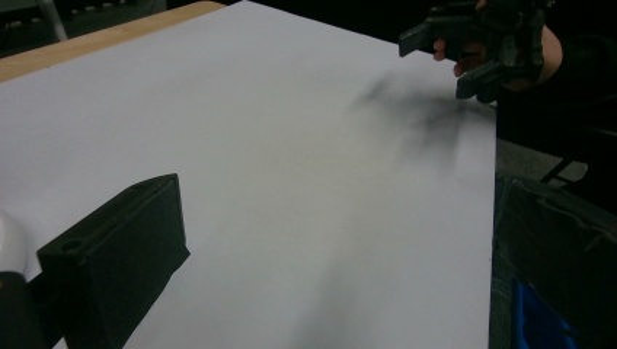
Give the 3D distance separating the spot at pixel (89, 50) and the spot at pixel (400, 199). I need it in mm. Around 468 mm, point to point.
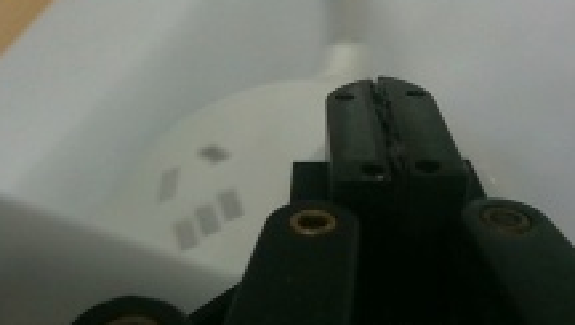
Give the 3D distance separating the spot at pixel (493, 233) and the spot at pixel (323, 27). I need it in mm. Around 117 mm, point to point.
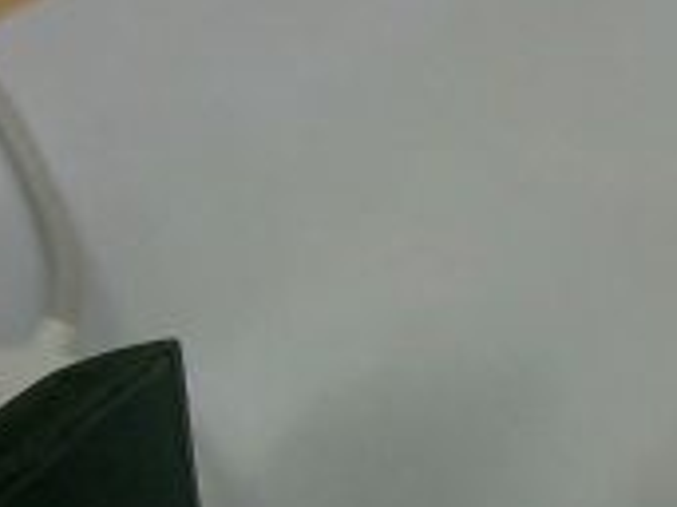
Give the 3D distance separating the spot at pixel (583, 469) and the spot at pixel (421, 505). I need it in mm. Around 44 mm, point to point.
